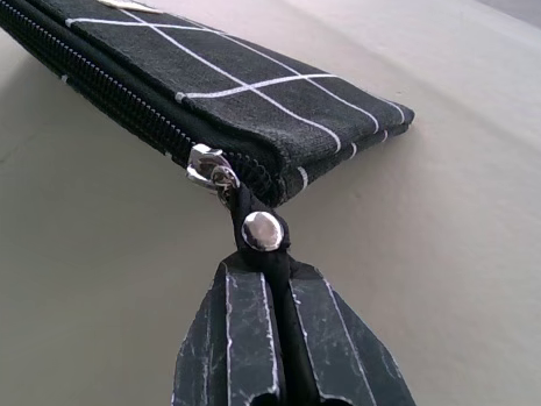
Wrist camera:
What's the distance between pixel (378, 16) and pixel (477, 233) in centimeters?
about 12.7 centimeters
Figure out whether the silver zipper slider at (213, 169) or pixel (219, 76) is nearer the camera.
the silver zipper slider at (213, 169)
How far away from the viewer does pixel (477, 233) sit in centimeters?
about 16.8 centimeters
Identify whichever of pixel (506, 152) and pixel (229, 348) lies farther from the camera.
pixel (506, 152)
